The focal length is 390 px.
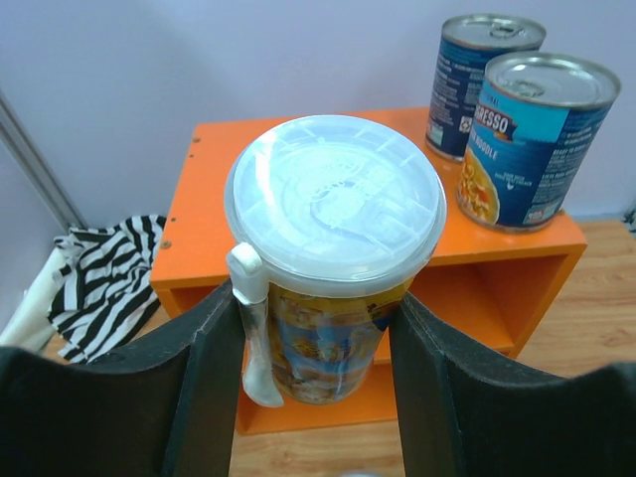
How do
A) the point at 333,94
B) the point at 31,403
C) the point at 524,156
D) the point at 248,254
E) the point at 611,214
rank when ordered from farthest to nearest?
the point at 611,214, the point at 333,94, the point at 524,156, the point at 248,254, the point at 31,403

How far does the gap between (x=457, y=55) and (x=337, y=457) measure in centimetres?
49.4

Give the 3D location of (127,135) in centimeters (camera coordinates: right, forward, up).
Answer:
(-34.9, 68.5, 18.9)

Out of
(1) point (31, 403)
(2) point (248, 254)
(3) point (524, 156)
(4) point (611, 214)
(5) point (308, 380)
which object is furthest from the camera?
(4) point (611, 214)

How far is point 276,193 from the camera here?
0.353 ft

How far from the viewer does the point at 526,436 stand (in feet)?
0.171

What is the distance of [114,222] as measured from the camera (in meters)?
0.826

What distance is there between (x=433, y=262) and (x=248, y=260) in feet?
0.758

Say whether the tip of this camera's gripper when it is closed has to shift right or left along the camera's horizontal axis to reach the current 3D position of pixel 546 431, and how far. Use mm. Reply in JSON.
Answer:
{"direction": "right", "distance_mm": 29}

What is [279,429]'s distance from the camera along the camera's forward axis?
21.20 inches

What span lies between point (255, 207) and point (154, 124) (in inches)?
26.02

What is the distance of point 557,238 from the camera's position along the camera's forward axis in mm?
308

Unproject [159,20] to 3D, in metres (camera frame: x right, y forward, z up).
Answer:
(-0.240, 0.558, 0.323)

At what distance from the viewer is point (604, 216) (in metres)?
0.832

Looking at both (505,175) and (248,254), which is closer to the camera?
(248,254)

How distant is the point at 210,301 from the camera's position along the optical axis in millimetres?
116

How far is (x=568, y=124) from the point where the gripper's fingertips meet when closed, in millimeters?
202

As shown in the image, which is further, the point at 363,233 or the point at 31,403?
the point at 363,233

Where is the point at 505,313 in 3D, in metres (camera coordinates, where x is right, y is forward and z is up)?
(0.201, 0.428, -0.079)

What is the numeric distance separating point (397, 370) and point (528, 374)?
2.41 inches

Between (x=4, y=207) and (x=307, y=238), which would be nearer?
(x=307, y=238)

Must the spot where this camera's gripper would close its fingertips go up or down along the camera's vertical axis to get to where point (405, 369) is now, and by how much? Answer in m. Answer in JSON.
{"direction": "down", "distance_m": 0.019}

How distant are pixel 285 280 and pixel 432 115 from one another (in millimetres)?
330

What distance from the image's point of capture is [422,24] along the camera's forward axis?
22.59 inches

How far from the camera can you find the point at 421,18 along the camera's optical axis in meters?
0.568

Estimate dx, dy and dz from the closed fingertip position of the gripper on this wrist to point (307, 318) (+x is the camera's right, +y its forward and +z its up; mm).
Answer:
(-4, -34, -4)

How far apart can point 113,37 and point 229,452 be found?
2.142 ft
